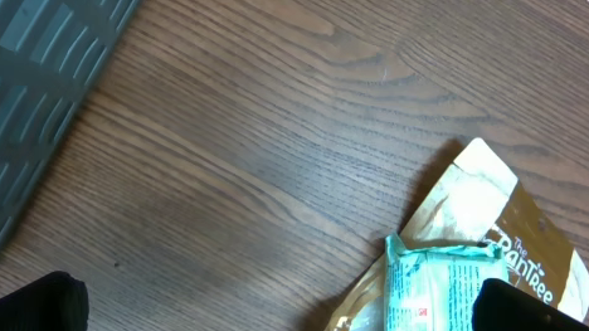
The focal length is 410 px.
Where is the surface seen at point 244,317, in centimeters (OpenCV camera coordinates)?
(-3.5, 10.6, 28.6)

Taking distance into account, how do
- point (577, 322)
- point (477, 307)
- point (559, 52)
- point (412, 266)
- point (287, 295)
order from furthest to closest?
point (559, 52) → point (287, 295) → point (412, 266) → point (477, 307) → point (577, 322)

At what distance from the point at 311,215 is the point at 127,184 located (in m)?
0.128

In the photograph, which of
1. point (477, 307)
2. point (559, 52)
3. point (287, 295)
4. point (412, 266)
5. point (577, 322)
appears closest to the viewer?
point (577, 322)

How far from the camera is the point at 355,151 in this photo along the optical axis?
0.966 ft

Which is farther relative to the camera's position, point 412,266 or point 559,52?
point 559,52

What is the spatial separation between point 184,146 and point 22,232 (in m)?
0.121

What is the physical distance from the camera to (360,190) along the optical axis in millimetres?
295

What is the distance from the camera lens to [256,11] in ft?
0.931

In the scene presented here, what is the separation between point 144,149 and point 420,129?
7.75 inches

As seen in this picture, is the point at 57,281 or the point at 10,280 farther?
the point at 10,280

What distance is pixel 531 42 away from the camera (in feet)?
1.022

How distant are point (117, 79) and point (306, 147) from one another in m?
0.138

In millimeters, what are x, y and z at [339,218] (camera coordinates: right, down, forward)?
(31, 37, 294)

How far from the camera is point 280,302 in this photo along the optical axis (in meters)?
0.289

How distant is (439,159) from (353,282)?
109 mm

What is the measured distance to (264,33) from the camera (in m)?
0.285

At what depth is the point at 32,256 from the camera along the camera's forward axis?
0.872 feet

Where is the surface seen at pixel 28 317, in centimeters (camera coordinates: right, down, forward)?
(-5.1, 2.9, 7.6)

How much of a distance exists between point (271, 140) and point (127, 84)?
0.105 metres

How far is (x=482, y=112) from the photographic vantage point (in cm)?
30.7

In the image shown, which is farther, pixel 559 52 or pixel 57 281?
pixel 559 52

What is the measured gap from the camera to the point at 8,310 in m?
0.071
